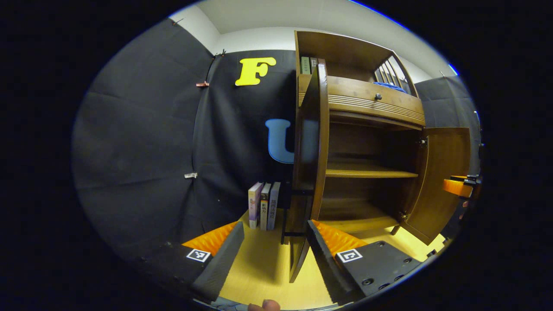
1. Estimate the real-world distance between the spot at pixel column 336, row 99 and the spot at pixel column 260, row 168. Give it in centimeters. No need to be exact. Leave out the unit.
68
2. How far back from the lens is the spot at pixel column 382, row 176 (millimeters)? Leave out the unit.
396
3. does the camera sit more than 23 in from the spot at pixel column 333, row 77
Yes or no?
No.
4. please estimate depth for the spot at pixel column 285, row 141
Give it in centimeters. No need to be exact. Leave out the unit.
88
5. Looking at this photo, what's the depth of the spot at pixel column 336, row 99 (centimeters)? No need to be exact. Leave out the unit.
40
